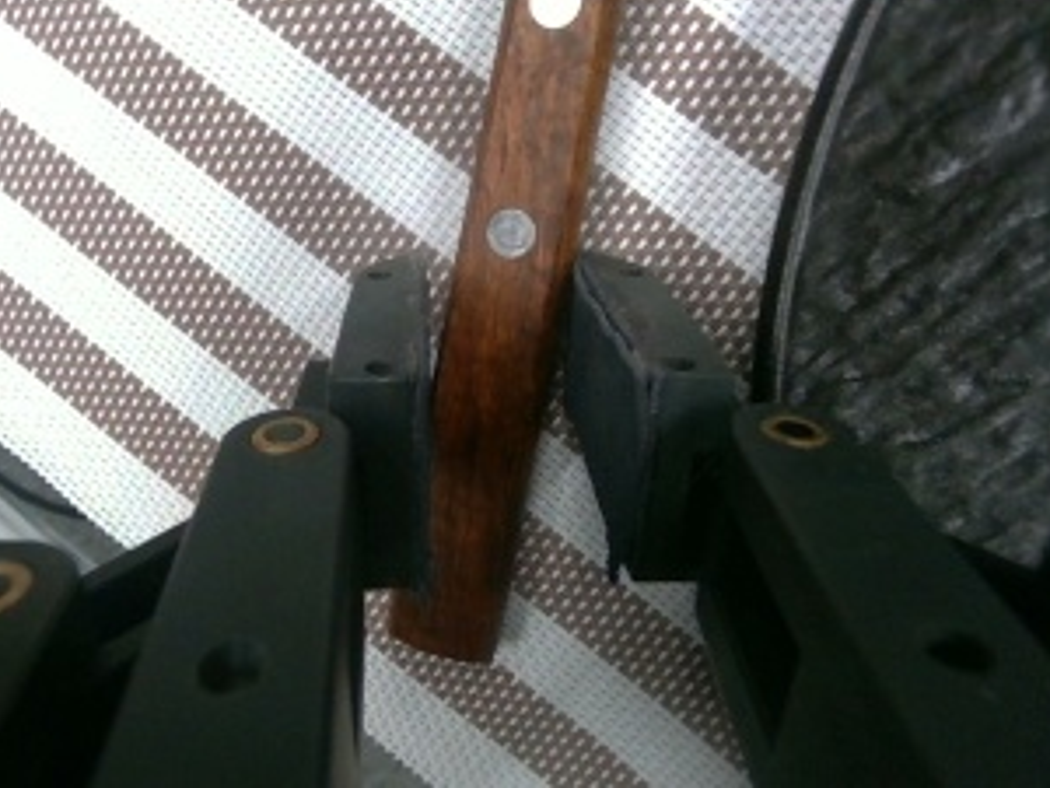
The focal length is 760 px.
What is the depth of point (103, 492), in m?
0.126
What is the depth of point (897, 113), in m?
0.076
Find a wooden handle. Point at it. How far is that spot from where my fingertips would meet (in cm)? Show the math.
Where the fingertips would meet: pixel (492, 335), depth ≈ 10.8 cm
Wooden handle: pixel (547, 82), depth ≈ 8.9 cm
Forward = object depth − fingertip depth = 8.9 − 10.8 = -1.9 cm
Right of the fingertips ≈ 0.6 cm
Down from the fingertips ≈ -2.9 cm
Total distance = √(forward² + right² + down²) = √((-1.9)² + 0.6² + (-2.9)²) = 3.5 cm
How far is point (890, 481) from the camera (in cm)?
6.4
